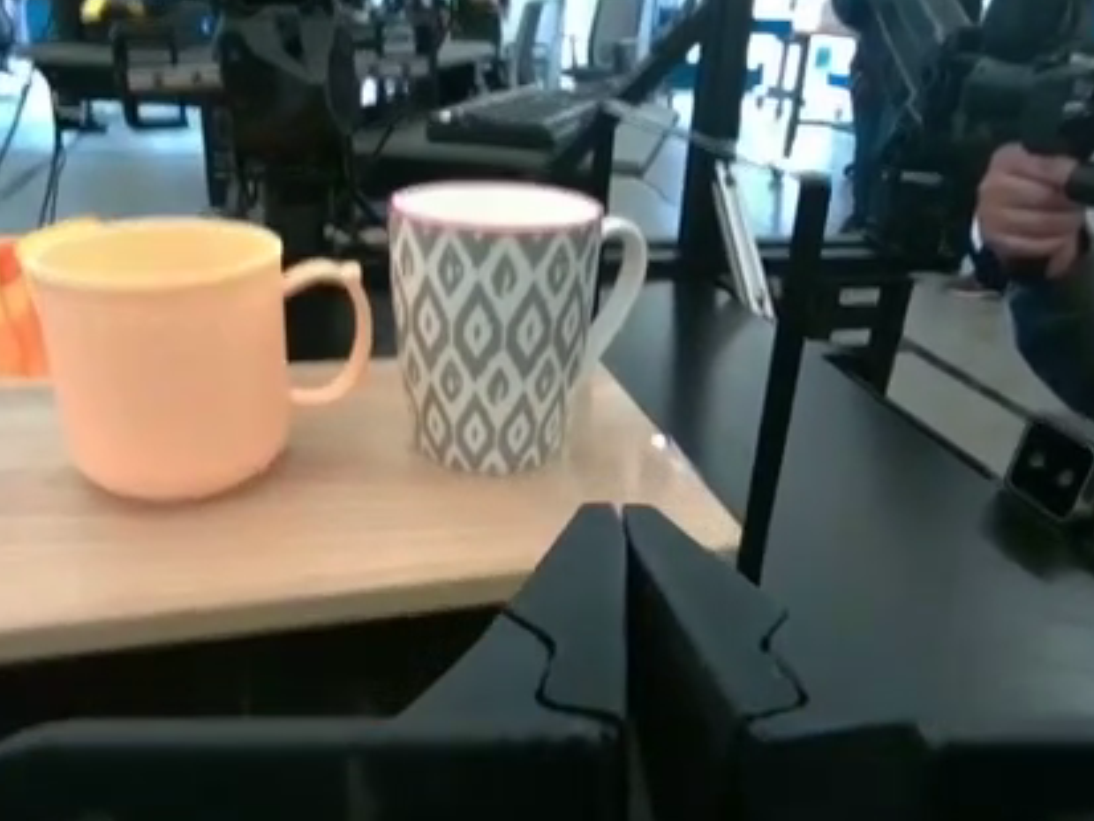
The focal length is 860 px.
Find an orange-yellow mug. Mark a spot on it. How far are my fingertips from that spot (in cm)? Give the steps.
Where the fingertips would meet: at (621, 551), depth ~ 11.0 cm
Orange-yellow mug: at (168, 287), depth ~ 28.1 cm
Ahead = object depth - fingertip depth = 28.1 - 11.0 = 17.1 cm
Right of the fingertips ~ -13.3 cm
Down from the fingertips ~ -5.6 cm
Total distance = sqrt(ahead**2 + right**2 + down**2) = sqrt(17.1**2 + (-13.3)**2 + (-5.6)**2) = 22.4 cm
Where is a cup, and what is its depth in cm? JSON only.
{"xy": [496, 242], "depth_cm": 30.5}
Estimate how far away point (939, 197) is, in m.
0.88
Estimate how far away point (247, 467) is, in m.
0.33
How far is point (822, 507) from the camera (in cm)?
43.8
